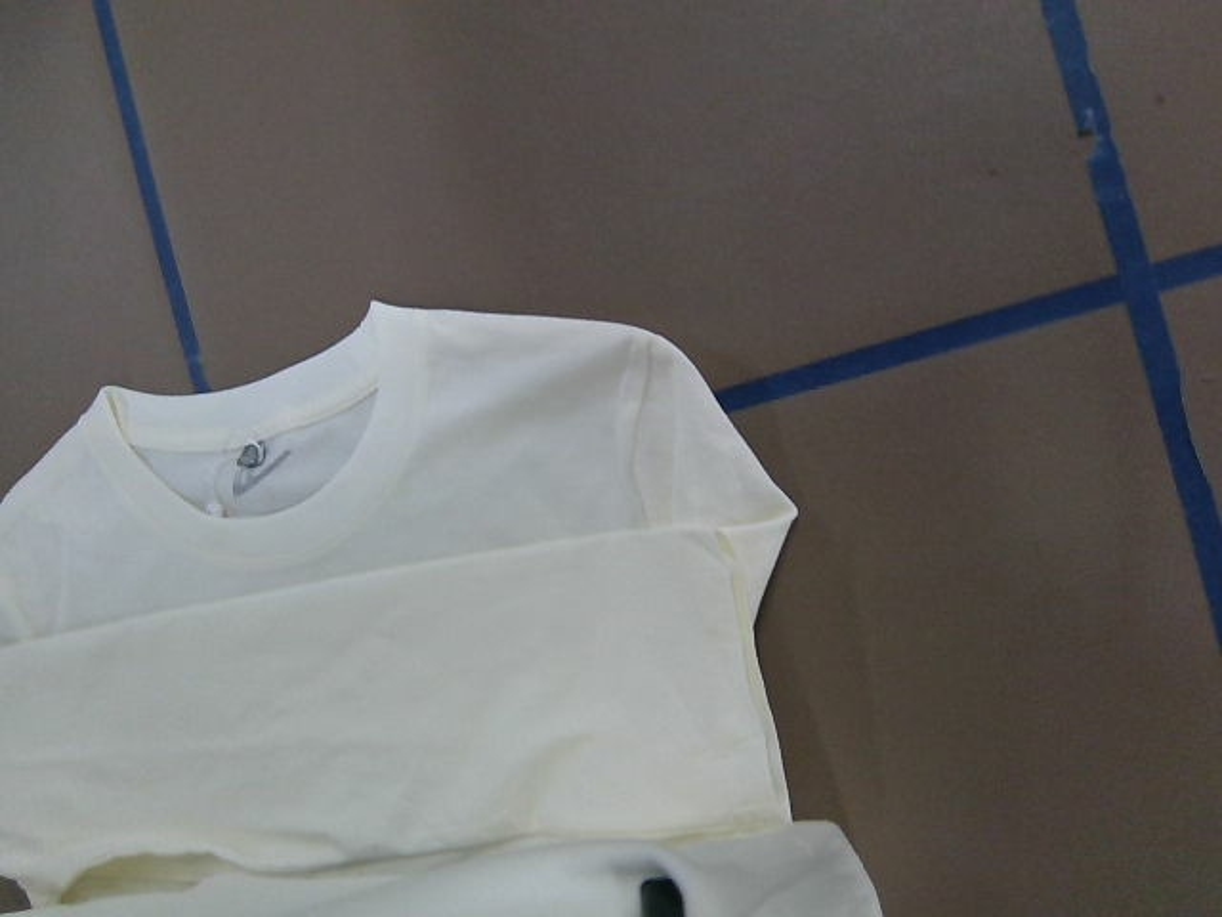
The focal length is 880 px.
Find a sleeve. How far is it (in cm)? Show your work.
Position in the image: (697, 472)
Opposite edges: (648, 515), (746, 445)
Size in the image = √((746 − 648)² + (515 − 445)²) = 120 px
Actual size ≈ 4.9 cm
Depth = focal length × actual size ÷ size in the image = 880 × 4.9 ÷ 120 = 35.9 cm
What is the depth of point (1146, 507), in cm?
30.1
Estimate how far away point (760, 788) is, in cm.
34.1
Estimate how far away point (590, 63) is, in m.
0.358
